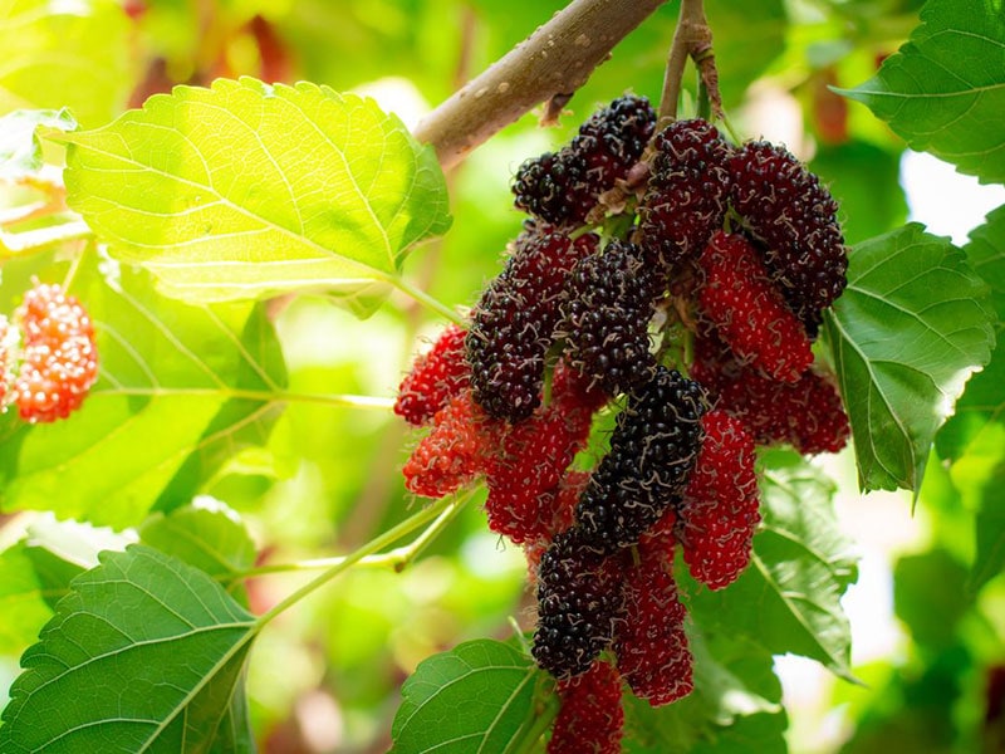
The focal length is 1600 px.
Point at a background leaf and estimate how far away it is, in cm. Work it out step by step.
Position in the image: (258, 191)
Edges: (69, 180), (442, 202)
Size in the image = sqrt((442 - 69)^2 + (202 - 180)^2) = 374 px
Physical size: about 5.5 cm
Depth = focal length * physical size / size in the image = 1600 * 5.5 / 374 = 23.5 cm
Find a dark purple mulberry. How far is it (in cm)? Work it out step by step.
Position in the image: (520, 322)
Edges: (490, 415), (553, 229)
Size in the image = sqrt((553 - 490)^2 + (415 - 229)^2) = 196 px
Physical size: about 2.7 cm
Depth = focal length * physical size / size in the image = 1600 * 2.7 / 196 = 22.0 cm
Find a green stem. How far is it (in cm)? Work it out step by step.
Position in the image: (368, 551)
Edges: (255, 623), (469, 495)
Size in the image = sqrt((469 - 255)^2 + (623 - 495)^2) = 249 px
Physical size: about 3.8 cm
Depth = focal length * physical size / size in the image = 1600 * 3.8 / 249 = 24.4 cm
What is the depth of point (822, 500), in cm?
26.9
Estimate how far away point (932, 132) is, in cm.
23.2
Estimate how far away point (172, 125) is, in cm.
22.6
